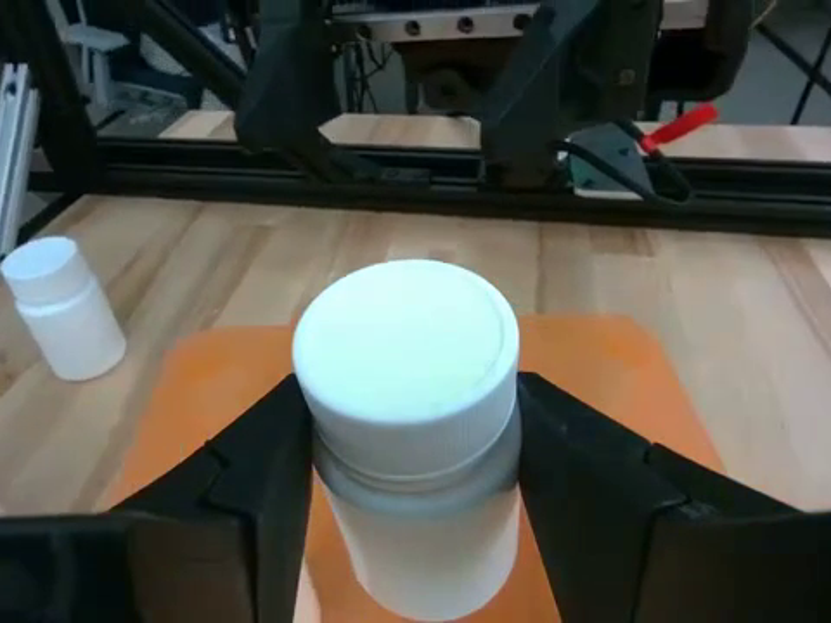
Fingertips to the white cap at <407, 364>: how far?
Looks like 1.2 cm.
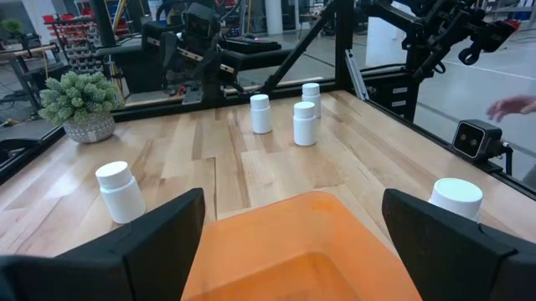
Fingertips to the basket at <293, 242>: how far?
Looks like 18.8 cm.
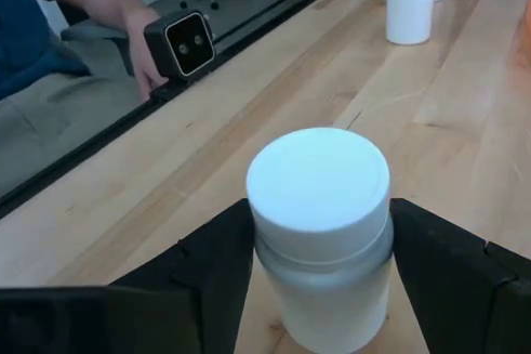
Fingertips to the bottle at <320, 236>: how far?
Looks like 2.0 cm.
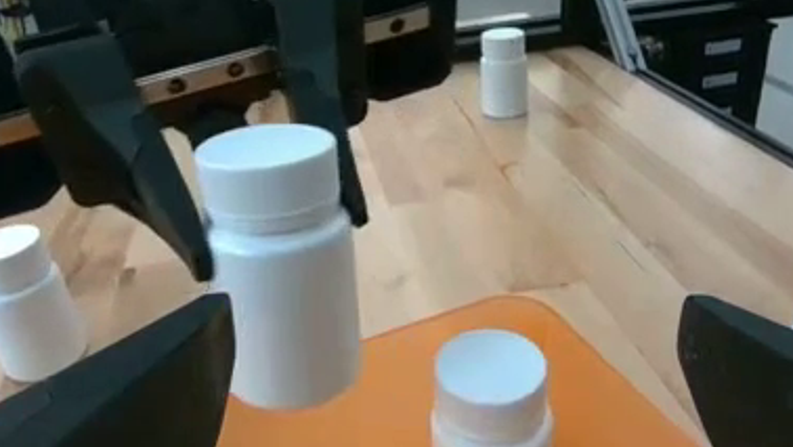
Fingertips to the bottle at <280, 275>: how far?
Looks like 6.4 cm.
